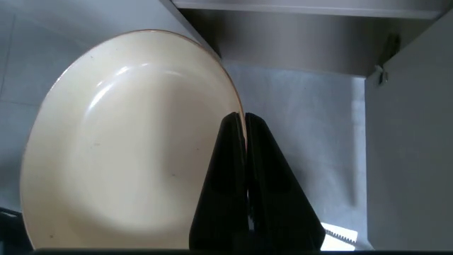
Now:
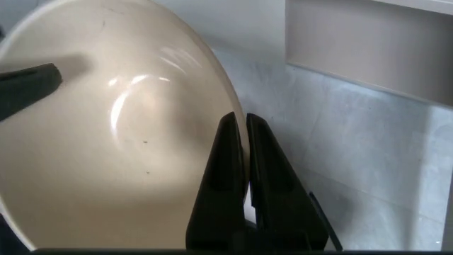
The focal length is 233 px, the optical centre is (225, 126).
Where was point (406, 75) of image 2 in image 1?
[316, 56]
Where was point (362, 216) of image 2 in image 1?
[313, 181]
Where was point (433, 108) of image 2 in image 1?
[354, 79]
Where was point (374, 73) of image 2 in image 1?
[292, 58]
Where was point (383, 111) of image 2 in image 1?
[316, 89]
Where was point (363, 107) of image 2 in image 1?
[299, 88]
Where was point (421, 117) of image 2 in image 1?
[347, 88]
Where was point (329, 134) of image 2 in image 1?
[275, 116]
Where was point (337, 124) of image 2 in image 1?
[281, 106]
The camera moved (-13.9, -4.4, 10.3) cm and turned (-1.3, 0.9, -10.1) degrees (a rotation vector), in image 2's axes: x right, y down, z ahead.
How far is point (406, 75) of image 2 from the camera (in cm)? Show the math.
Match in image 1: (316, 56)
Lens distortion: small
Corrected for the turn = (316, 56) rotated by (1.3, -0.9, 10.1) degrees = (324, 67)
Shift in x = 324 - 406 = -82 px
Pixels from centre = 324 - 225 = 99 px
Depth = (focal length × move right - pixels from centre × move ahead) / shift = (233 × (-13.9) - 99 × 10.3) / (-82) = (-3238.7 - 1019.7) / (-82) = -4258.4 / (-82) = 51.9 cm
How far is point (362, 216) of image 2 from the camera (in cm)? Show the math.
Match in image 1: (313, 181)
Lens distortion: small
Corrected for the turn = (313, 181) rotated by (1.3, -0.9, 10.1) degrees = (298, 189)
Shift in x = 298 - 362 = -64 px
Pixels from centre = 298 - 225 = 73 px
Depth = (focal length × move right - pixels from centre × move ahead) / shift = (233 × (-13.9) - 73 × 10.3) / (-64) = (-3238.7 - 751.9) / (-64) = -3990.6 / (-64) = 62.4 cm
